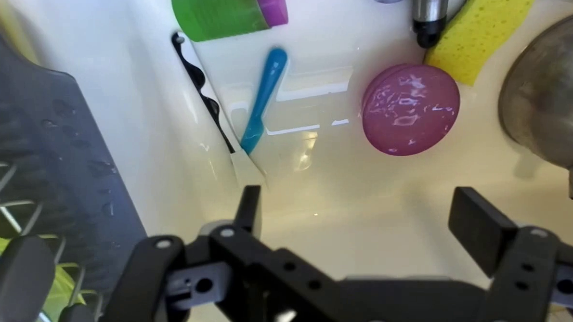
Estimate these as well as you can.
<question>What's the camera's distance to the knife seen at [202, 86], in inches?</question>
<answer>16.9 in</answer>
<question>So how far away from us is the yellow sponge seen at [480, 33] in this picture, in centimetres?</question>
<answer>41.1 cm</answer>
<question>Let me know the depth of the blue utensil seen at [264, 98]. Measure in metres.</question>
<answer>0.449 m</answer>
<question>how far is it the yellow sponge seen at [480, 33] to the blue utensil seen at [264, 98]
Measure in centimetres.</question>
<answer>26.6 cm</answer>
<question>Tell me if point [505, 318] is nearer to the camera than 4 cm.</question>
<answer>no</answer>
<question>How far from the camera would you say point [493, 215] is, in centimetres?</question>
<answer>12.9 cm</answer>
